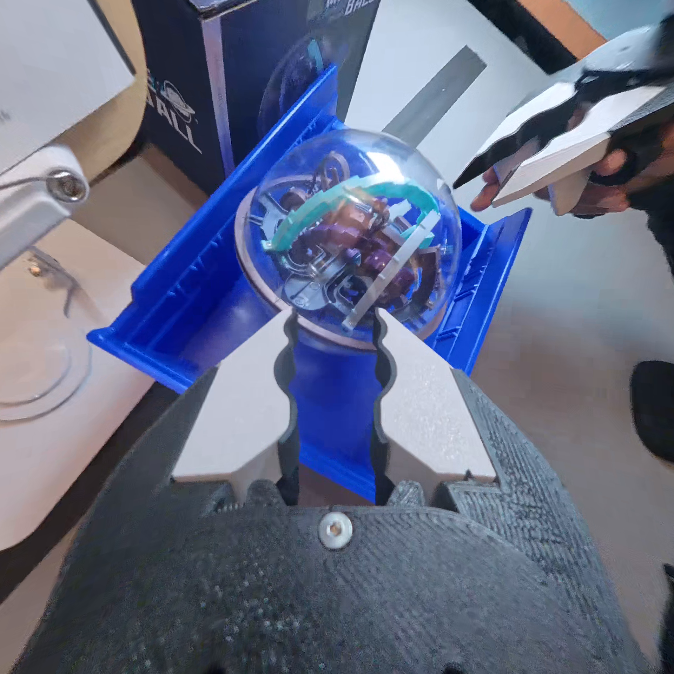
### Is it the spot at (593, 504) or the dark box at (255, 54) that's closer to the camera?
The dark box at (255, 54) is the nearer one.

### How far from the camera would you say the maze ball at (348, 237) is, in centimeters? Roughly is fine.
Somewhere near 16 cm.

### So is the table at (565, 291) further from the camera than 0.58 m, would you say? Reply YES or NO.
NO.

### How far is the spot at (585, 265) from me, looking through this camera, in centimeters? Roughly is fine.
Roughly 41 cm from the viewpoint.

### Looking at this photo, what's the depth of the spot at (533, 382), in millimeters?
339 mm.

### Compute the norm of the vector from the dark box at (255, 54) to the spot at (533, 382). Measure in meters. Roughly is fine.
Looks like 0.40 m.

